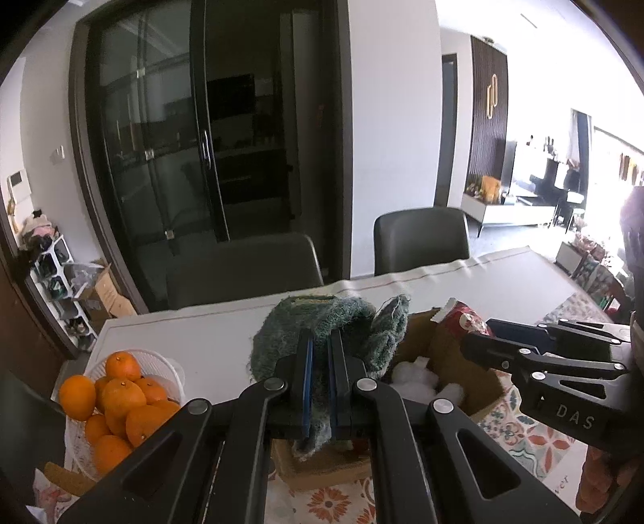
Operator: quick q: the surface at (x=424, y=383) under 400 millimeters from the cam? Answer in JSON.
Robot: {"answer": true}
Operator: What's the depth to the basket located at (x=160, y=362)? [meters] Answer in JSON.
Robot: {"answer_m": 0.325}
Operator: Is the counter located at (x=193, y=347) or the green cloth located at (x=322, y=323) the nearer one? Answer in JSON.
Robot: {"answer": "green cloth"}
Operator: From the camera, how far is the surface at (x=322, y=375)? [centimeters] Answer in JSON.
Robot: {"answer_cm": 11.1}
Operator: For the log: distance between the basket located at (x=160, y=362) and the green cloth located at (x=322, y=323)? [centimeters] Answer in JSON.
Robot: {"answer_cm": 35.4}
